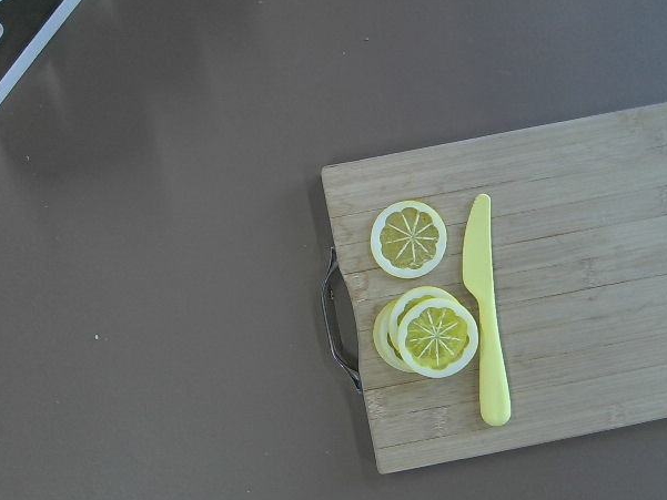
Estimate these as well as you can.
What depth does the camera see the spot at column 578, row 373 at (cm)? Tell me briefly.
39.1 centimeters from the camera.

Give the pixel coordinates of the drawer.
This photo doesn't show any drawer.

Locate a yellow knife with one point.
column 484, row 310

